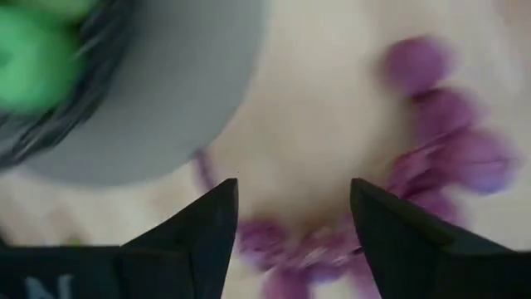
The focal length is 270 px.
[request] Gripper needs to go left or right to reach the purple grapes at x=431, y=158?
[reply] Right.
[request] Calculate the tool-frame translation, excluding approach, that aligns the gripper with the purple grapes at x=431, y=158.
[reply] Right: 11.5 cm, down: 2.1 cm.
